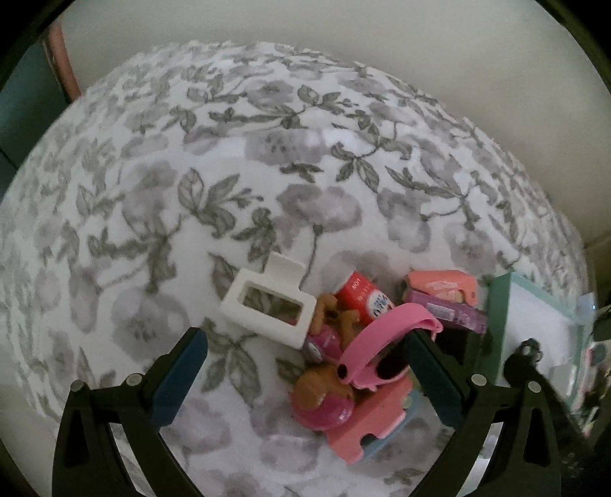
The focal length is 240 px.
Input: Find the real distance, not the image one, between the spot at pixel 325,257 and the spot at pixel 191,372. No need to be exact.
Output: approximately 12 centimeters
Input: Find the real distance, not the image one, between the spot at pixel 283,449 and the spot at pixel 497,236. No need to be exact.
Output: approximately 30 centimeters
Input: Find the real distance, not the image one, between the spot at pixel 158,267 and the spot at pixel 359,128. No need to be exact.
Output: approximately 24 centimeters
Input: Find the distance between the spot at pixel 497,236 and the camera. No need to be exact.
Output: approximately 21 centimeters
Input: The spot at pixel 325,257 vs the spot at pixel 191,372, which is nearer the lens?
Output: the spot at pixel 191,372
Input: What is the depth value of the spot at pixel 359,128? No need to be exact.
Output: approximately 23 centimeters
